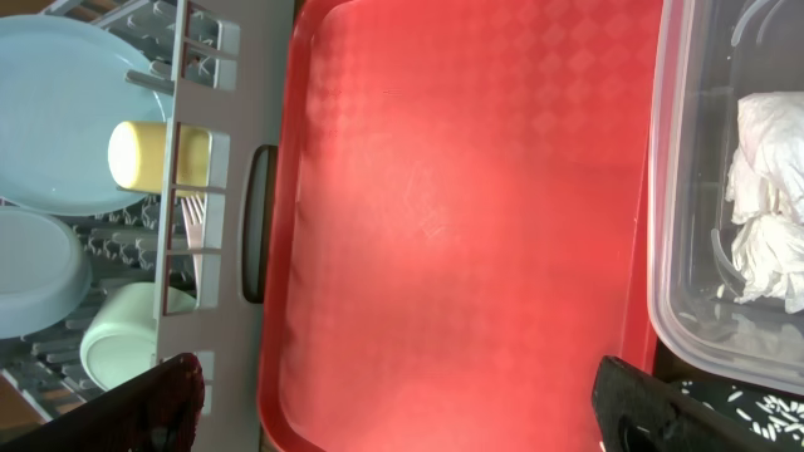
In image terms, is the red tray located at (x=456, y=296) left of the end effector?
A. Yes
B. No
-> B
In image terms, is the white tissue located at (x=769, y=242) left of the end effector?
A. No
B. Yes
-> A
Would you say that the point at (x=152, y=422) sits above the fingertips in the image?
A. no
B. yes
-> A
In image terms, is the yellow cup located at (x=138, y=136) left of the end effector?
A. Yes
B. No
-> A
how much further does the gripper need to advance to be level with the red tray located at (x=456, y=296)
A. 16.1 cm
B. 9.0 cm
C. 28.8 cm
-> A
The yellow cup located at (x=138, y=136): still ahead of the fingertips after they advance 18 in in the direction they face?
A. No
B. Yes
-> A
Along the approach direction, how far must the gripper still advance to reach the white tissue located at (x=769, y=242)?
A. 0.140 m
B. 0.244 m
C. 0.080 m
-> C
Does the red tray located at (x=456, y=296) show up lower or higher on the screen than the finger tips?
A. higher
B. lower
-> A
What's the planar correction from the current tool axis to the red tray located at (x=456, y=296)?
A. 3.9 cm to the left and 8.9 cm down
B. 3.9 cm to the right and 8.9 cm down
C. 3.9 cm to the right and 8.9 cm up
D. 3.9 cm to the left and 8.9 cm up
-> B
